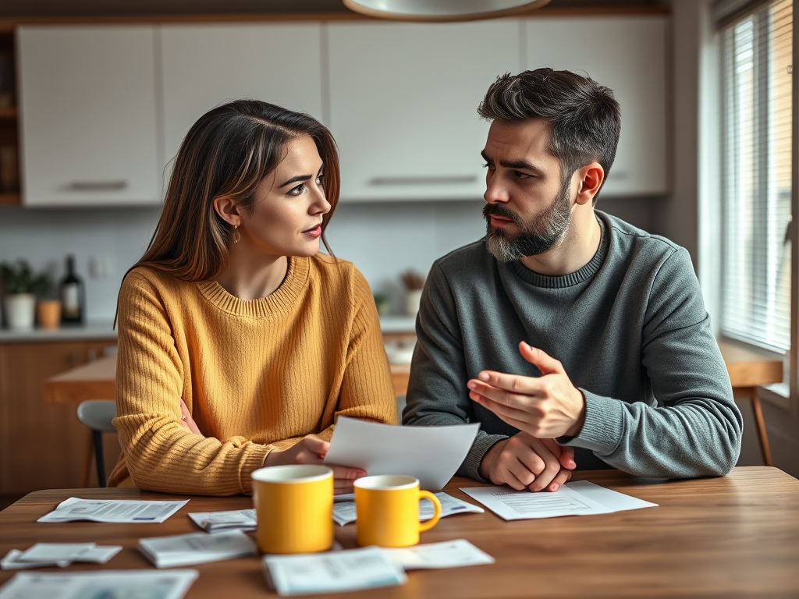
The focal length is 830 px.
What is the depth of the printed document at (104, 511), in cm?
121.1
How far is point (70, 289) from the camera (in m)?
4.03
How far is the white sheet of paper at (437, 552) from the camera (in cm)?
98.5
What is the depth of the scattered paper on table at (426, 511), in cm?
117.6
